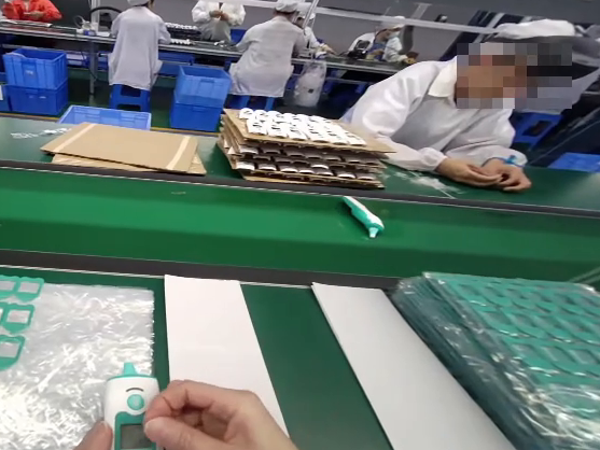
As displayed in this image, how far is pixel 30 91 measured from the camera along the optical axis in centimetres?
209.4

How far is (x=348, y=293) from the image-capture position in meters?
0.585

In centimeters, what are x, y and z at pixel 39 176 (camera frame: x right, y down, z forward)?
(-48.2, -12.9, 53.0)

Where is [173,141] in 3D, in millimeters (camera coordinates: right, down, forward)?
(-314, -306, 869)

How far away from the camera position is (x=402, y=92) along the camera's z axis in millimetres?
1246

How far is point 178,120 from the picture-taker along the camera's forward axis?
2.811 metres

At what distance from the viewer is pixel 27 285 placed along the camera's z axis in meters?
0.321

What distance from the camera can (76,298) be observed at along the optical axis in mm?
343

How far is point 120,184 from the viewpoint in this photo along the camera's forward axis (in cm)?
60.7

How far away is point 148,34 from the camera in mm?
2469

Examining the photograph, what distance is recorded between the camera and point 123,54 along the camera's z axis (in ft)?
8.239

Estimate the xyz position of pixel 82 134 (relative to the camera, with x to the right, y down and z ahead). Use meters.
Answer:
(-0.506, -0.309, 0.713)

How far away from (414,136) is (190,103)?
197.8 cm
